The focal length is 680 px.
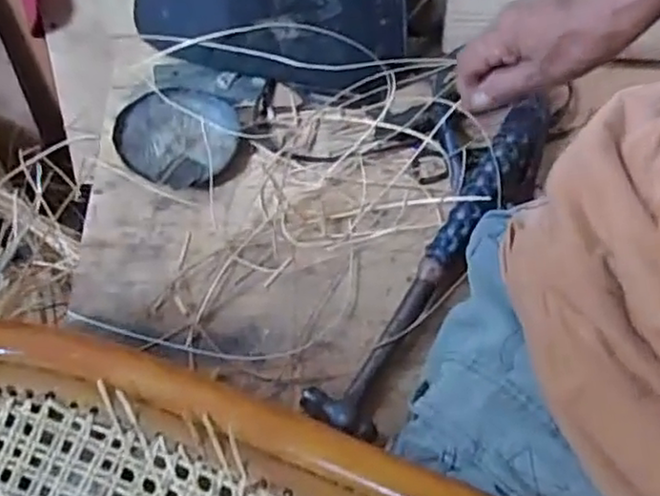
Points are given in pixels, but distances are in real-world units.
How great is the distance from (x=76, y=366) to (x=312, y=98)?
32.5cm

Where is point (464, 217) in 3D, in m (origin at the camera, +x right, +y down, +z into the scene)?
(0.101, -0.023, 0.508)

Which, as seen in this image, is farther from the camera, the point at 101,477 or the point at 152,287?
the point at 152,287

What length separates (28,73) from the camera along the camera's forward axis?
0.87 meters

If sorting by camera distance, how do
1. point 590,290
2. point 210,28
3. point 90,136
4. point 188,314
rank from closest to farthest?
point 590,290
point 188,314
point 210,28
point 90,136

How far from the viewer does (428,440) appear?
1.282 feet

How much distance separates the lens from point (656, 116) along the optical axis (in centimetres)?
38.5

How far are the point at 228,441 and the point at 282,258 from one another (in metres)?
0.18

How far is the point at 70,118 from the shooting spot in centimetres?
74.3

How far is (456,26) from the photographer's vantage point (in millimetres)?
626

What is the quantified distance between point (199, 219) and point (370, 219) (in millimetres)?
138

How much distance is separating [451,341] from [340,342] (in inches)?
3.31

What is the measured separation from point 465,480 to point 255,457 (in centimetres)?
11.4

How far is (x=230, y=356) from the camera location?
0.48 m

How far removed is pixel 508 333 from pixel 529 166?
20.5 centimetres

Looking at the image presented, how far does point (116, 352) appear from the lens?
388mm

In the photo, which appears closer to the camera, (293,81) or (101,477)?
(101,477)

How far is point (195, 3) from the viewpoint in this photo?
1.795 feet

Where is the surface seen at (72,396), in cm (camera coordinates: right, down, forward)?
(-14.4, 8.3, 37.9)

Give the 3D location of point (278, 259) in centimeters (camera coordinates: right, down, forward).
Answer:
(-3.9, 0.9, 52.1)

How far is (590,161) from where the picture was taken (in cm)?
37.7

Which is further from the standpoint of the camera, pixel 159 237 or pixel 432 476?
pixel 159 237

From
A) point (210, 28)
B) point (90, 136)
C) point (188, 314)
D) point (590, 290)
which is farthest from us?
point (90, 136)
